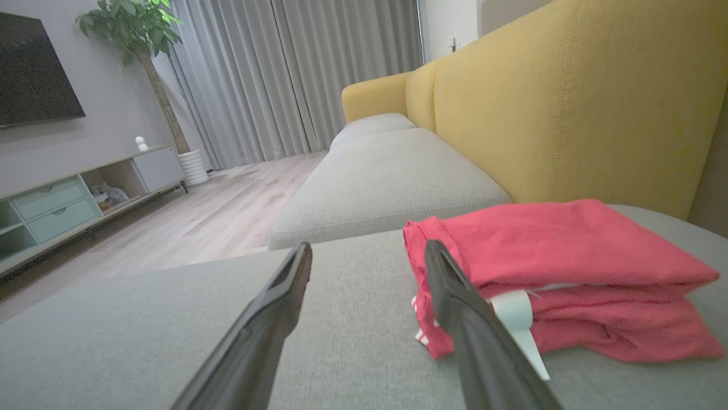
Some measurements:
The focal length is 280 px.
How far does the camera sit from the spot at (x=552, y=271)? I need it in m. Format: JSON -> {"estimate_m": 0.191}
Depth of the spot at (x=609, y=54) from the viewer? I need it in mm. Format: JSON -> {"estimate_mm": 406}
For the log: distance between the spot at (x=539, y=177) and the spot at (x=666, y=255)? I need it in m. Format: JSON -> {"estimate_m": 0.381}
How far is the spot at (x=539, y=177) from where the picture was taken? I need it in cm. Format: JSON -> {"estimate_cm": 53.5}
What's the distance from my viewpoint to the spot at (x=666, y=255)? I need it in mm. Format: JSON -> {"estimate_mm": 193}
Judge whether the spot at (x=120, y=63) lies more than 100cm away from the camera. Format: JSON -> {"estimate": true}
